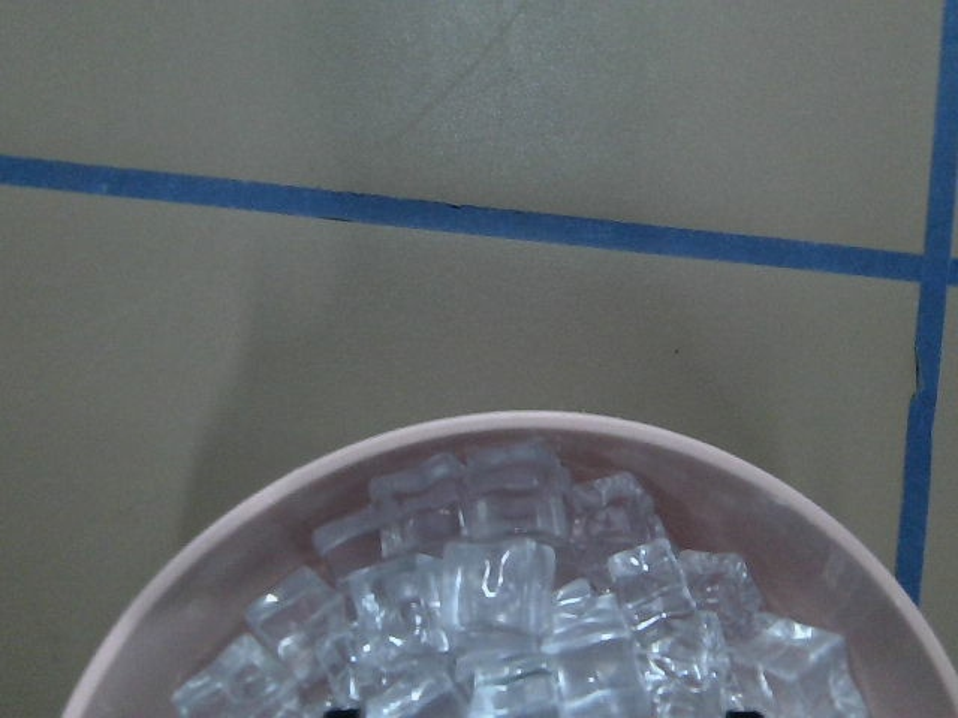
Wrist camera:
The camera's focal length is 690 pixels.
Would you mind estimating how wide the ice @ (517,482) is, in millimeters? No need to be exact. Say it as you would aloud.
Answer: twenty-six millimetres
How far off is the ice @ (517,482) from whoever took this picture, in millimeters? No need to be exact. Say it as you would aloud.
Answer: one hundred seventy-eight millimetres
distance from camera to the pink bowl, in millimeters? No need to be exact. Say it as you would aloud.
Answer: one hundred sixty-nine millimetres
